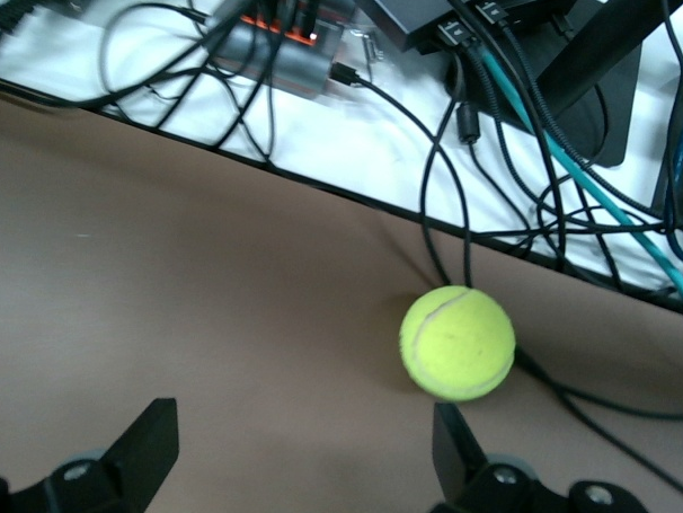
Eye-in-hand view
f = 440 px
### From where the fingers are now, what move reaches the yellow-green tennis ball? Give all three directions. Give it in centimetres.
right 7.7, then up 0.7, then forward 7.7

